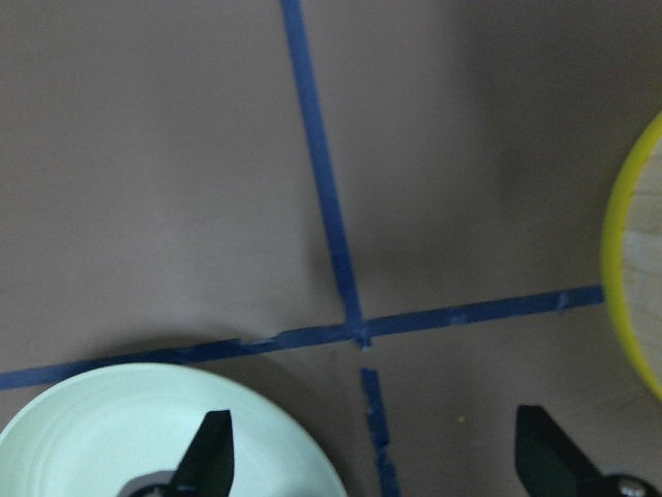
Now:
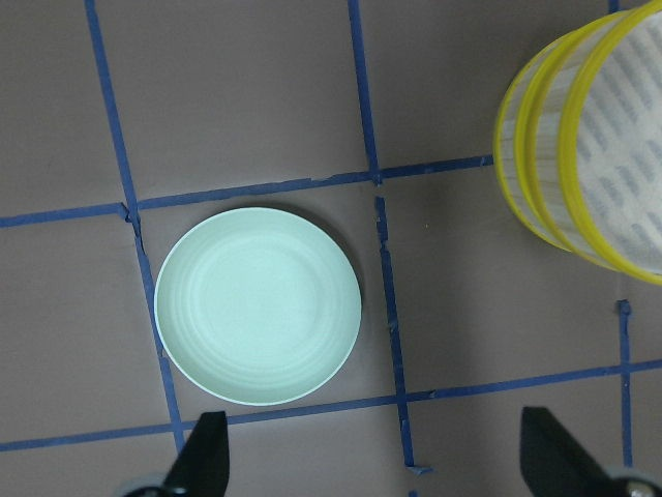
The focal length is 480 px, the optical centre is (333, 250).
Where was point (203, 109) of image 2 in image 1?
[44, 227]
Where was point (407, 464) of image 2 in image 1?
out of view
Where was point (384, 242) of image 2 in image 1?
[383, 449]
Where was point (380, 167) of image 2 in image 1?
[365, 316]
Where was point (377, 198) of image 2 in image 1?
[364, 371]
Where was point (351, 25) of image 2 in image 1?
[296, 61]
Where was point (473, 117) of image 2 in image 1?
[541, 217]
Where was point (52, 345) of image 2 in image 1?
out of view
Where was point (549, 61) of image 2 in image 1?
out of view
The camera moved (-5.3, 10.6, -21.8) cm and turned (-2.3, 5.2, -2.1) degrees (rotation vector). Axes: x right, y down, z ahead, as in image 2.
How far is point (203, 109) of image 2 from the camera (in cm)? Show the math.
In image 1: (44, 227)
Lens distortion: small
Without the rotation = (44, 227) rotated by (2.3, -5.2, 2.1) degrees = (-19, 193)
Disparity in x = -19 - 203 = -222 px
Pixels from centre = -19 - 333 = -352 px
Depth = (focal length * move right - pixels from centre * move ahead) / disparity = (480 * (-5.3) - (-352) * (-21.8)) / (-222) = (-2544 - 7673.6) / (-222) = -10217.6 / (-222) = 46.0 cm
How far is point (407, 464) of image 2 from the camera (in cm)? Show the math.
In image 1: out of view, so can't triangulate
Estimated depth: about 52.9 cm
